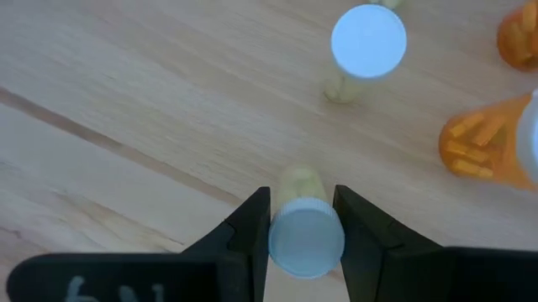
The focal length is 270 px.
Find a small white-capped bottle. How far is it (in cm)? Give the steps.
Position in the image: (304, 239)
Endpoints: (273, 217), (343, 229)
Apparent span = sqrt((343 - 273)^2 + (229 - 217)^2) = 71 px
True span: about 2.2 cm
Depth = focal length * true span / apparent span = 270 * 2.2 / 71 = 8.4 cm
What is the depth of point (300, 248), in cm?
8.6
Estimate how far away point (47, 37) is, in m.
0.175
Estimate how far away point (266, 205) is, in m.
0.088
